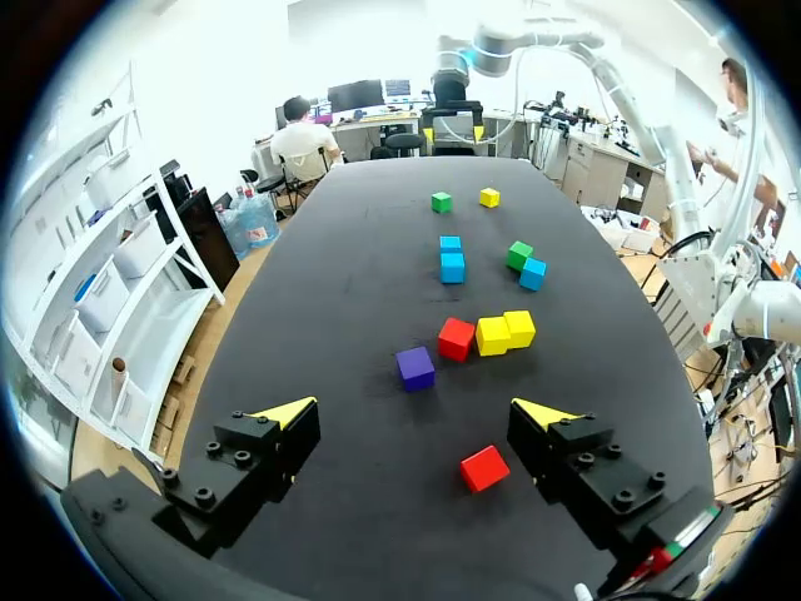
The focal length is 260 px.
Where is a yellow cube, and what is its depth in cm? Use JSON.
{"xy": [518, 319], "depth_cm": 27.6}
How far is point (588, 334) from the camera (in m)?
0.29
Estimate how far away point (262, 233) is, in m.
1.82
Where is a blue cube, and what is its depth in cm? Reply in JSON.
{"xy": [532, 274], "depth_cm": 33.0}
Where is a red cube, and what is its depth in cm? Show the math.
Location: (457, 332)
Edge pixels: (449, 357), (461, 321)
Span in the image = sqrt((461 - 449)**2 + (357 - 321)**2) = 38 px
True span ~ 4.0 cm
Distance = focal length * true span / span in the image = 260 * 4.0 / 38 = 27.4 cm
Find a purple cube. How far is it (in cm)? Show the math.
Location: (416, 366)
Edge pixels: (411, 350), (422, 389)
Span in the image = sqrt((422 - 411)**2 + (389 - 350)**2) = 41 px
True span ~ 4.0 cm
Distance = focal length * true span / span in the image = 260 * 4.0 / 41 = 25.4 cm
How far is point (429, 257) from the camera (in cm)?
40.7
